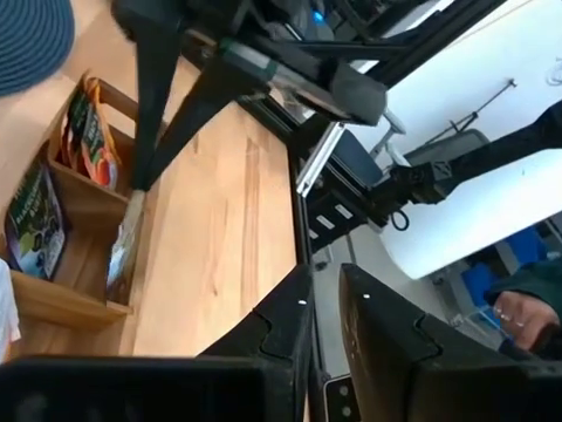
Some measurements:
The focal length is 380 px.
Point (x=248, y=48) sits 6.6 inches from the camera.
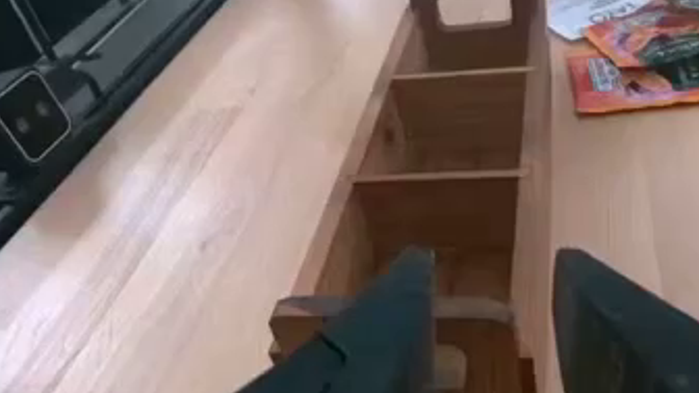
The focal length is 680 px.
Point (x=219, y=25) sits 20.6 inches from the camera.
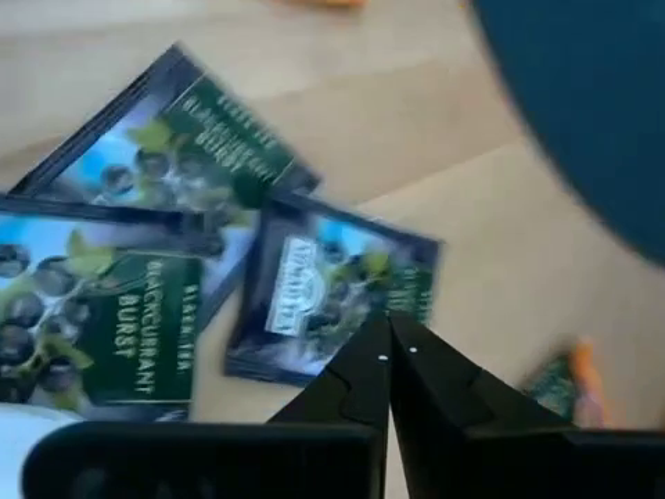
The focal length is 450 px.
Point (x=453, y=151) sits 7.9 inches from the camera.
